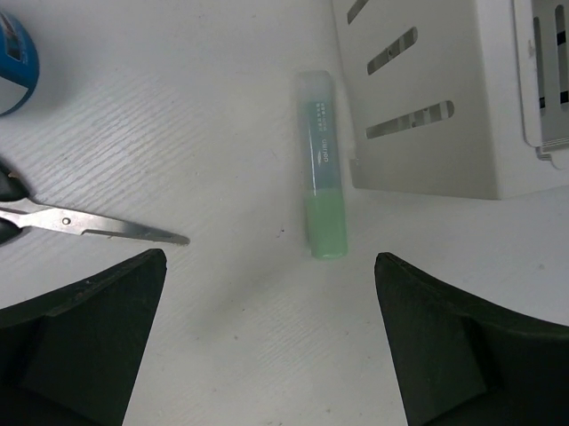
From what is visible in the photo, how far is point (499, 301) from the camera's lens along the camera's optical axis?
0.853ft

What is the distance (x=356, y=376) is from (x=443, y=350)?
182 mm

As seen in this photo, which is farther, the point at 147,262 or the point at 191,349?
the point at 191,349

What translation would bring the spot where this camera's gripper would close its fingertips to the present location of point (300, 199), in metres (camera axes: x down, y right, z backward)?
(-0.030, 0.019, -0.080)

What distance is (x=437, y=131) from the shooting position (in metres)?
0.131

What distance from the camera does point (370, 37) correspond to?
16.7 centimetres

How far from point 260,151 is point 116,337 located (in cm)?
14.5

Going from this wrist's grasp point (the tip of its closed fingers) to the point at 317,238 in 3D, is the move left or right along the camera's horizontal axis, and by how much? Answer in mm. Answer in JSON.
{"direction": "right", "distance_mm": 29}

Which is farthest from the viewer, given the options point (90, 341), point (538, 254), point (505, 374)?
point (538, 254)

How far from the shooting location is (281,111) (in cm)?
22.1

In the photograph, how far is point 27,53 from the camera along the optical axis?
0.187m

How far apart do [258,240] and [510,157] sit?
15.3cm

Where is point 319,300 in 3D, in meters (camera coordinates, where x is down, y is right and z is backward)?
(0.056, 0.026, -0.239)

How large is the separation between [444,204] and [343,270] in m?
0.085

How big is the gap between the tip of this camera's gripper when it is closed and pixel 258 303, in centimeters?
9.4

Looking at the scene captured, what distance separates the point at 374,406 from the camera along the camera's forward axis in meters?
0.255

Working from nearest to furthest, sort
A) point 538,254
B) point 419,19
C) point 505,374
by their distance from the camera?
point 505,374 < point 419,19 < point 538,254

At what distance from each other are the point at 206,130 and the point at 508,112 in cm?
16.2

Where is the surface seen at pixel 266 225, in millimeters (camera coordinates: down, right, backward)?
(5, -10, -228)

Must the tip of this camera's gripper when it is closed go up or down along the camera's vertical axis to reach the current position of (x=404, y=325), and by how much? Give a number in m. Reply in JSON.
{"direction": "down", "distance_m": 0.018}

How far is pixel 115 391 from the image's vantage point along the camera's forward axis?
0.348 ft

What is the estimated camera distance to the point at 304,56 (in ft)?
0.719

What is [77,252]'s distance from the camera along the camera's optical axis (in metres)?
0.213

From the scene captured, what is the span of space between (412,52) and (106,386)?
6.25 inches

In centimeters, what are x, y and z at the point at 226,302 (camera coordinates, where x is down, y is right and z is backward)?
(5.6, -3.6, -23.0)

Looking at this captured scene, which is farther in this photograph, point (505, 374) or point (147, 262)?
point (147, 262)

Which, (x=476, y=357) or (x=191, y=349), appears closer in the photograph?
(x=476, y=357)
